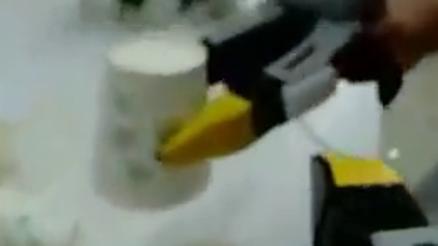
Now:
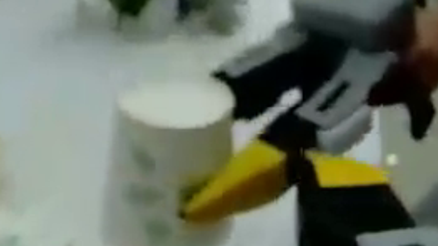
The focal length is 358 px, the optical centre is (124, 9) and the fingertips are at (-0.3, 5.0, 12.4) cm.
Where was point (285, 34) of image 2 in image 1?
[265, 8]
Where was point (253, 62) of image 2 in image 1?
[233, 30]
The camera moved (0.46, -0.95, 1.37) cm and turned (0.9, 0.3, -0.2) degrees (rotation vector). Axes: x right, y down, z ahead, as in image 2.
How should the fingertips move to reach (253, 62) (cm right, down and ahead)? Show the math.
Match in image 1: (233, 30)
Lens distortion: too large to triangulate
Estimated depth ~ 20.9 cm
Right of the camera ~ 8.0 cm
Down from the camera ~ 3.3 cm
Offset = (right, down, depth) - fingertips = (8.0, 3.3, 20.9) - (-0.3, 5.0, 12.4) = (8.3, -1.7, 8.5) cm
Would the fingertips close on that exact spot? no
